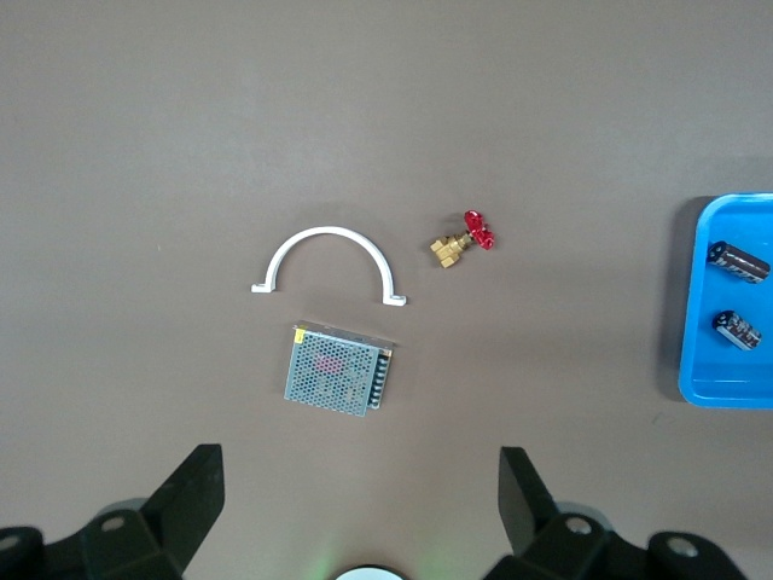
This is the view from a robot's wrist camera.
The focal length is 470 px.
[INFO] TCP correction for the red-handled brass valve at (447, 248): 8.0 cm right, then 8.3 cm up
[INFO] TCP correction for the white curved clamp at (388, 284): 0.7 cm right, then 3.8 cm up
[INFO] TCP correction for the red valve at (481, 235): 11.7 cm right, then 9.9 cm up
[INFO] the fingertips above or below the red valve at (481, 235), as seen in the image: below
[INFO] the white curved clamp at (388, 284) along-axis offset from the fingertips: 43.3 cm
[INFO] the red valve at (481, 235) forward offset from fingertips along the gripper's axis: 39.9 cm
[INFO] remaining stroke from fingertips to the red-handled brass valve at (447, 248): 42.1 cm
